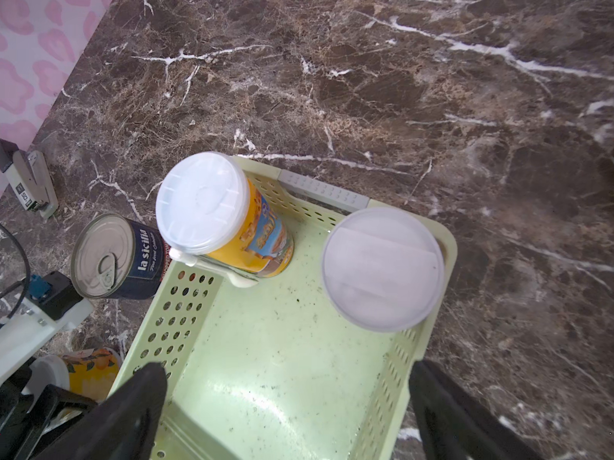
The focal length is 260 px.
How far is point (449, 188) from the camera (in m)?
0.258
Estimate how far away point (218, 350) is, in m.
0.288
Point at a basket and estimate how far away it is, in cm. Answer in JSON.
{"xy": [288, 384], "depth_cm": 25.8}
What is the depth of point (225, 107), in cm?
37.7
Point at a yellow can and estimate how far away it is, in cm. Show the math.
Location: (216, 219)
Opposite edges: (214, 258), (242, 170)
Apparent size = √((242 - 214)² + (258 - 170)²) = 92 px
Real size ≈ 5.7 cm
Distance from the camera = focal length × real size / apparent size = 260 × 5.7 / 92 = 16.1 cm
